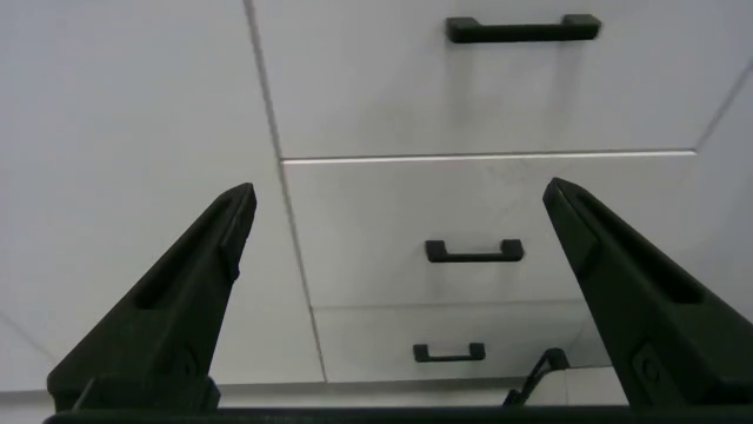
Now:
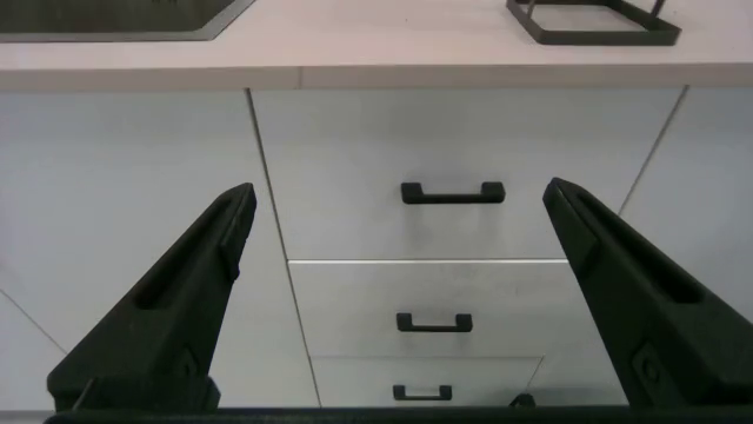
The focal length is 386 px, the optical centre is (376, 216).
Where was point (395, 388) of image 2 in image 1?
[417, 348]
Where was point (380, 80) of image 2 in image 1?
out of view
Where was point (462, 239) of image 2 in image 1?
[519, 116]
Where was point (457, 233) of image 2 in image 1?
[512, 106]
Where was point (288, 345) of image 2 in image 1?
[287, 291]
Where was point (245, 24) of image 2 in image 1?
out of view
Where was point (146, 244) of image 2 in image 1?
[89, 132]
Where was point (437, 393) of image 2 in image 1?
[466, 353]
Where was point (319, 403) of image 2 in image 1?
[323, 374]
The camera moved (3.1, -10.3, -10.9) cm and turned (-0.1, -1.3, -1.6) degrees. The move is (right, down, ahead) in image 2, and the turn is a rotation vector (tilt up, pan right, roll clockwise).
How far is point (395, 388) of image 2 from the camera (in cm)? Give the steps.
In image 1: (417, 348)
Lens distortion: small
Corrected for the turn = (417, 348) rotated by (0.1, 1.3, 1.6) degrees = (422, 349)
Disparity in y = 349 - 388 = -39 px
Pixels from centre = 349 - 216 = 133 px
Depth = (focal length · move down - pixels from centre · move ahead) / disparity = (386 · (-10.3) - 133 · (-10.9)) / (-39) = (-3975.8 - (-1449.7)) / (-39) = -2526.1 / (-39) = 64.8 cm
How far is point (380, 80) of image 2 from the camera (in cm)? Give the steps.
In image 1: out of view, so can't triangulate
Depth ≈ 29.2 cm
